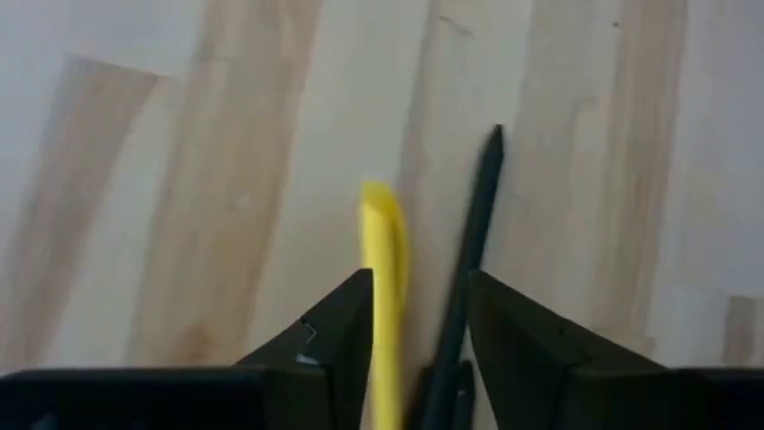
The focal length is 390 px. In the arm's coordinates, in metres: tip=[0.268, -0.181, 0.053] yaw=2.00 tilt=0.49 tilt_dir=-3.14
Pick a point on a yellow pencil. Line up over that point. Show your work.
Yellow pencil: pixel (384, 275)
Spot straight below the gripper: (375, 274)
Offset right in the picture: about 0.000 m
Offset up in the picture: about 0.000 m
Picture right, in the arm's axes = (cos(yaw), sin(yaw)) = (cos(2.00), sin(2.00)) = (-0.416, 0.909)
Picture up, in the arm's axes = (-sin(yaw), cos(yaw)) = (-0.909, -0.416)
Move = offset right * picture right + offset up * picture up = 0.000 * (-0.416, 0.909) + 0.000 * (-0.909, -0.416) = (0.000, 0.000) m
Target = tip + move = (0.268, -0.181) + (0.000, 0.000) = (0.268, -0.181) m
Distance to move = sqrt(0.000^2 + 0.000^2) = 0.000 m
Lined up to begin with (within 0.02 m)? 0.000 < 0.02, so yes
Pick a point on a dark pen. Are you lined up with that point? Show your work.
Dark pen: pixel (478, 227)
Spot straight below the gripper: (375, 274)
Offset right in the picture: about 0.047 m
Offset up in the picture: about 0.021 m
Picture right, in the arm's axes = (cos(yaw), sin(yaw)) = (cos(2.00), sin(2.00)) = (-0.416, 0.909)
Picture up, in the arm's axes = (-sin(yaw), cos(yaw)) = (-0.909, -0.416)
Move = offset right * picture right + offset up * picture up = 0.047 * (-0.416, 0.909) + 0.021 * (-0.909, -0.416) = (-0.039, 0.034) m
Target = tip + move = (0.268, -0.181) + (-0.039, 0.034) = (0.229, -0.147) m
Distance to move = sqrt((-0.039)^2 + 0.034^2) = 0.052 m
Lined up (within 0.02 m)? 0.052 >= 0.02, so no
